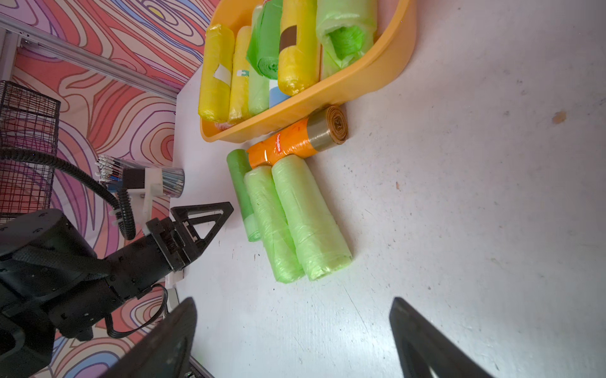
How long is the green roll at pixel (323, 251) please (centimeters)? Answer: It measures roughly 13.7 cm.
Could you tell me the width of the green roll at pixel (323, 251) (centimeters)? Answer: 4.9 cm wide.
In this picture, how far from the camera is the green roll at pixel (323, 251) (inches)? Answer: Its depth is about 8.5 in.
